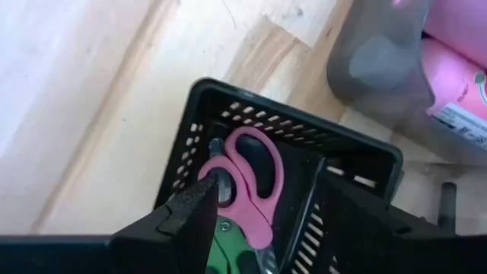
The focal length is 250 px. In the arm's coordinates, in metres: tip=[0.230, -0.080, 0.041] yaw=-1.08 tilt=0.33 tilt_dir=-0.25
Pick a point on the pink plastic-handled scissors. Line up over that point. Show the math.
Pink plastic-handled scissors: at (251, 209)
Where the gripper would land: (249, 166)
Error right in the image ≈ 0.001 m
Error up in the image ≈ -0.026 m
Image right, in the arm's axes = (cos(yaw), sin(yaw)) = (cos(-1.08), sin(-1.08)) = (0.471, -0.882)
Image up, in the arm's axes = (-sin(yaw), cos(yaw)) = (0.882, 0.471)
Move = error right × image right + error up × image up = 0.001 × (0.471, -0.882) + (-0.026) × (0.882, 0.471) = (-0.022, -0.013) m
New position = tip + move = (0.230, -0.080) + (-0.022, -0.013) = (0.208, -0.093) m
Distance to move = √((-0.022)² + (-0.013)²) = 0.026 m
Already lined up (within 0.02 m)? 0.026 ≥ 0.02, so no
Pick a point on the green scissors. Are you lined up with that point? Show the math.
Green scissors: at (232, 259)
Where the gripper would land: (249, 166)
Error right in the image ≈ -0.010 m
Error up in the image ≈ -0.059 m
Image right, in the arm's axes = (cos(yaw), sin(yaw)) = (cos(-1.08), sin(-1.08)) = (0.471, -0.882)
Image up, in the arm's axes = (-sin(yaw), cos(yaw)) = (0.882, 0.471)
Move = error right × image right + error up × image up = -0.010 × (0.471, -0.882) + (-0.059) × (0.882, 0.471) = (-0.057, -0.019) m
New position = tip + move = (0.230, -0.080) + (-0.057, -0.019) = (0.173, -0.099) m
Distance to move = √((-0.057)² + (-0.019)²) = 0.060 m
Lined up (within 0.02 m)? 0.060 ≥ 0.02, so no
